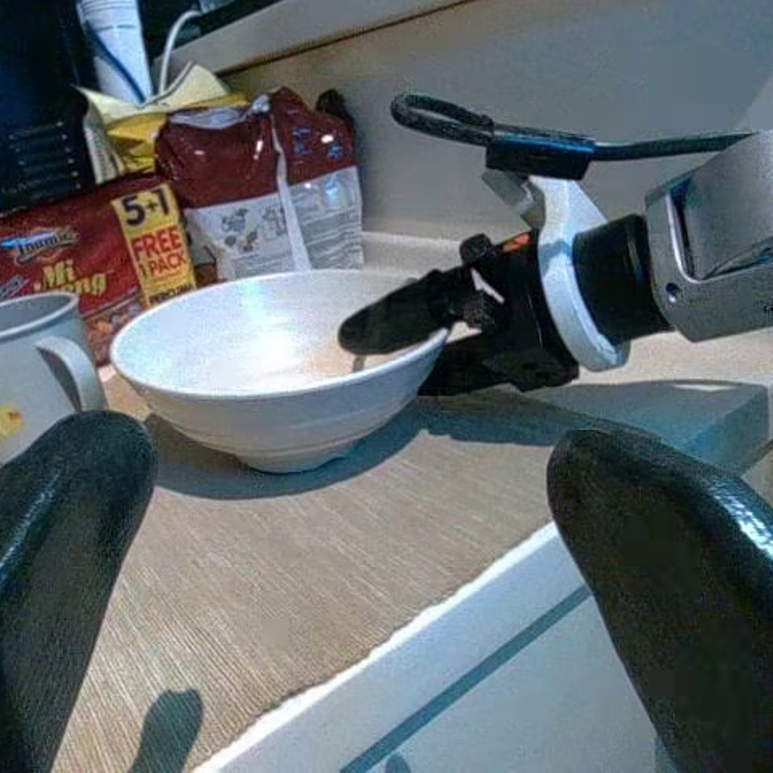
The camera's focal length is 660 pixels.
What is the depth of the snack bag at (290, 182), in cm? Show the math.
Actual size ≈ 15.0 cm
Opposite edges: (178, 198), (355, 173)
Size in pixels = sqrt((355 - 178)^2 + (198 - 173)^2) = 179 px
Depth = focal length * actual size / size in pixels = 660 * 15.0 / 179 = 55.3 cm
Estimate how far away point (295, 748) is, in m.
0.19
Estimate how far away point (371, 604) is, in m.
0.22
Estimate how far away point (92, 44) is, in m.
0.63
